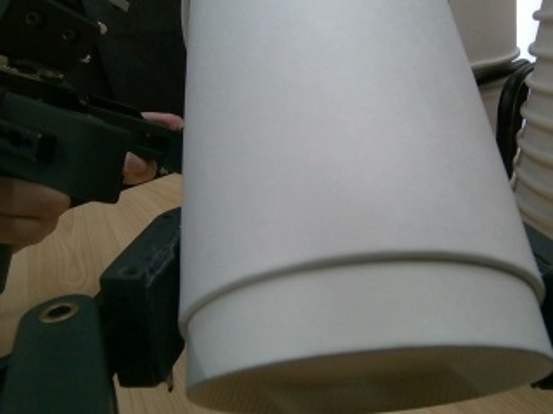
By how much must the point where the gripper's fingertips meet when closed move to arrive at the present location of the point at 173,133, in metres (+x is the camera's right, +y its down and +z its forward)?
(-0.073, -0.047, 0.101)

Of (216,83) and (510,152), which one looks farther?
(510,152)

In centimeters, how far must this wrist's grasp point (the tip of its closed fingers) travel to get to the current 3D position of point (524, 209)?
12.2

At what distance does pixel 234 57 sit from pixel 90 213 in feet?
1.372

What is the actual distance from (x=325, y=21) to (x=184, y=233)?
46 mm

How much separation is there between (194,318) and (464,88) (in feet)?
0.208

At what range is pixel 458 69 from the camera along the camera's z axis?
0.228 ft

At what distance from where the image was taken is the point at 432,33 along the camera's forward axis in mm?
69

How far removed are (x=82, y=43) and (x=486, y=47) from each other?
20.1 cm

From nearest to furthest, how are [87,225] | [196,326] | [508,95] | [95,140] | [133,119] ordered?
[196,326]
[95,140]
[508,95]
[133,119]
[87,225]

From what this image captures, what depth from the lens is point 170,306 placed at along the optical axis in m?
0.074

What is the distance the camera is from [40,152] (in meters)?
0.109

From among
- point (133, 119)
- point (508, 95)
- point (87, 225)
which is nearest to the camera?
point (508, 95)

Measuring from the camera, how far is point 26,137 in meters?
0.109

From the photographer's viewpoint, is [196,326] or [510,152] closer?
[196,326]

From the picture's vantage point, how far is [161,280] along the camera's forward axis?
0.229 feet

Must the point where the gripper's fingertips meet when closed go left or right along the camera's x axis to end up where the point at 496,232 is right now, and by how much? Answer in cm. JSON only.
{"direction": "right", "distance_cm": 1.8}

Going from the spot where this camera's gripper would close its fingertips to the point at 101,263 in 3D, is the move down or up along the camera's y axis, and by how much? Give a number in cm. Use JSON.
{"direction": "down", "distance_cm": 4.3}

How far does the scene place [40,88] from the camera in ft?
0.555

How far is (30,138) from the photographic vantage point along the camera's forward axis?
0.108 metres

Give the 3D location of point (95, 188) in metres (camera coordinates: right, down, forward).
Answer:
(-0.052, -0.005, 0.112)

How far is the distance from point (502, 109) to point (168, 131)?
6.75 inches

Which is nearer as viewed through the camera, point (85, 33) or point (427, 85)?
point (427, 85)

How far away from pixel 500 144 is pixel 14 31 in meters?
0.222

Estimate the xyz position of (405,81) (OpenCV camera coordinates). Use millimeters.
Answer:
(21, -21, 61)

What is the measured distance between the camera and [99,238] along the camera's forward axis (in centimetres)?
37.8

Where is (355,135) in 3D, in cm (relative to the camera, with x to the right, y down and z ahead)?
(1.2, -1.1, 5.7)
